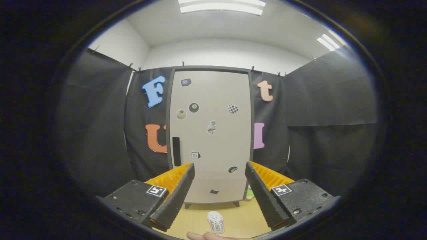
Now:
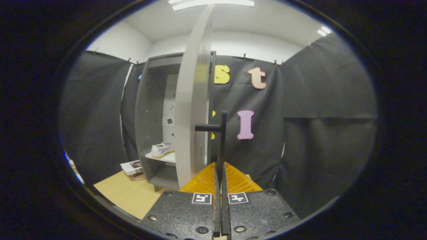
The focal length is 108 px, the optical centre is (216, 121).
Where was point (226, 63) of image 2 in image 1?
hidden
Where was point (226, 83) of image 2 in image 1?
hidden
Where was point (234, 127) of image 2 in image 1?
hidden
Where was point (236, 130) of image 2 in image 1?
hidden
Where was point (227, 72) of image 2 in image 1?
hidden
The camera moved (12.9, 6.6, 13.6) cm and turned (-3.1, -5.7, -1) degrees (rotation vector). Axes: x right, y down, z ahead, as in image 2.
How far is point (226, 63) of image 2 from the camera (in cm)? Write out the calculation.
Same point in image 1: hidden, so can't triangulate
Estimated depth ≈ 98.1 cm
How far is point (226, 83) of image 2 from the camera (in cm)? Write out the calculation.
Same point in image 1: hidden, so can't triangulate
Estimated depth ≈ 98.0 cm
